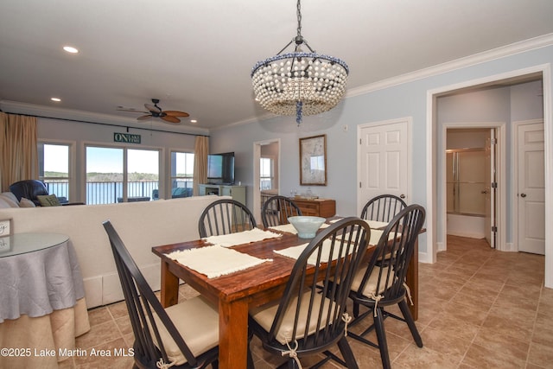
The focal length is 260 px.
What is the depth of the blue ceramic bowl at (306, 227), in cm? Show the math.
Endpoints: (287, 219), (325, 219)
Actual size ~ 26.9 cm
Size in pixels = 325 - 287 = 38 px
Distance = focal length * actual size / size in pixels = 260 * 26.9 / 38 = 184.1 cm
